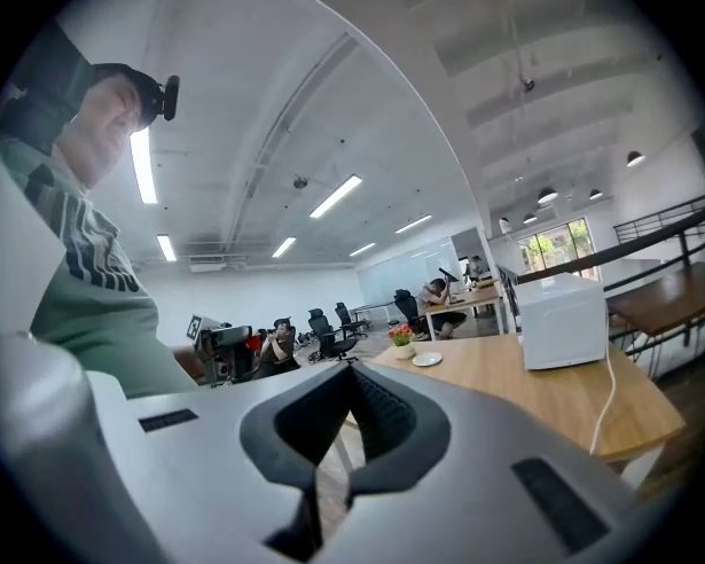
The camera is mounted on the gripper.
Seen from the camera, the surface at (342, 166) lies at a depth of 297.3 centimetres.
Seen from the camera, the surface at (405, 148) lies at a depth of 273.2 centimetres.
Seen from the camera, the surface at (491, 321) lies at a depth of 288.3 centimetres.
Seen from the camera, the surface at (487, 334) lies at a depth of 239.4 centimetres.
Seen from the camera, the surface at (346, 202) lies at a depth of 426.2 centimetres.
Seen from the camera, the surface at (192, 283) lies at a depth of 373.9 centimetres.
